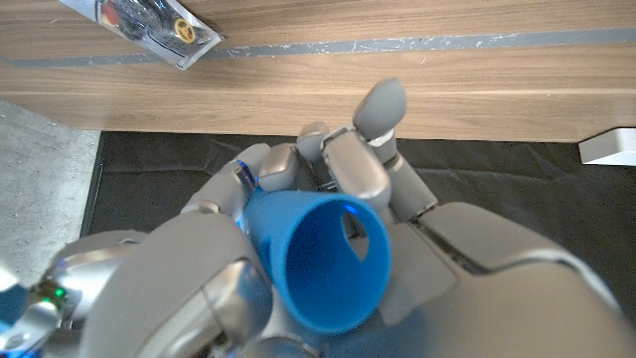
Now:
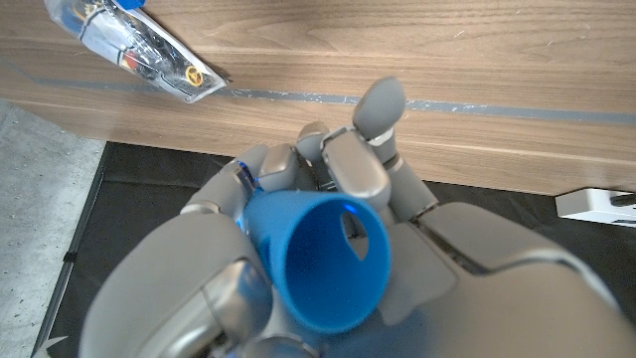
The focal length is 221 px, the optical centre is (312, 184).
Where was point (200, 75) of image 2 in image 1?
[191, 29]
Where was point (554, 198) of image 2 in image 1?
[577, 145]
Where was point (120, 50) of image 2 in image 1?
[97, 0]
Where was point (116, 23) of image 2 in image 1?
out of view
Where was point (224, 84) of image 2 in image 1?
[219, 38]
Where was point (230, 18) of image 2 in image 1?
out of view
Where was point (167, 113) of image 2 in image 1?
[160, 89]
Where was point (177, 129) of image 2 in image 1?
[172, 108]
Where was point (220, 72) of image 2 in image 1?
[212, 26]
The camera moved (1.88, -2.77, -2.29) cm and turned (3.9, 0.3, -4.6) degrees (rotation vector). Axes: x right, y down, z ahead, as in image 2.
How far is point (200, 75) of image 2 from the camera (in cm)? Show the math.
In image 1: (191, 29)
Lens distortion: small, but non-square pixels can throw off triangulation
Estimated depth ≈ 29.9 cm
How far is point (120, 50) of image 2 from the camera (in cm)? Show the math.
In image 1: (97, 0)
Lens distortion: small, but non-square pixels can throw off triangulation
Estimated depth ≈ 24.8 cm
